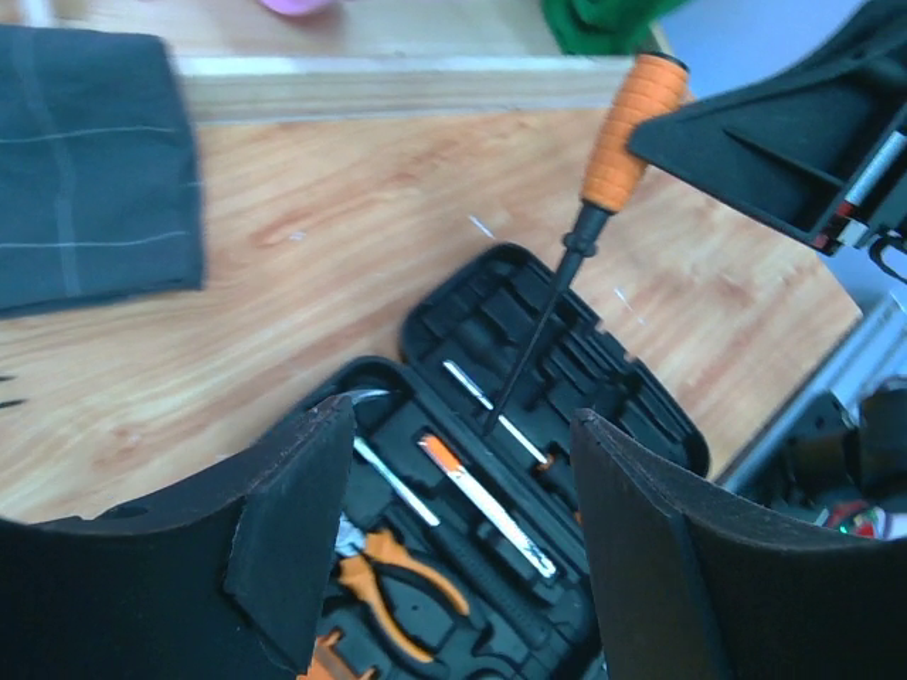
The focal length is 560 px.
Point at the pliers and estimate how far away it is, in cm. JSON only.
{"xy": [360, 548], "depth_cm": 33.4}
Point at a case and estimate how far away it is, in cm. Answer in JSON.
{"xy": [530, 626], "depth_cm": 36.0}
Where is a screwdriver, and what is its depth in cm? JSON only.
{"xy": [654, 88], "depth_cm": 22.0}
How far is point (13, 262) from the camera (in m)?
0.31
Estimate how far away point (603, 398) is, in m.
0.44
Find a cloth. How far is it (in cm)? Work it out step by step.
Location: (99, 169)
Edges: (102, 33), (102, 302)
Span in pixels = 302 − 33 = 269 px
Physical span ≈ 15.7 cm
Distance from the camera = focal length × physical span / span in pixels = 560 × 15.7 / 269 = 32.7 cm
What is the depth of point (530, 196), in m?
0.51
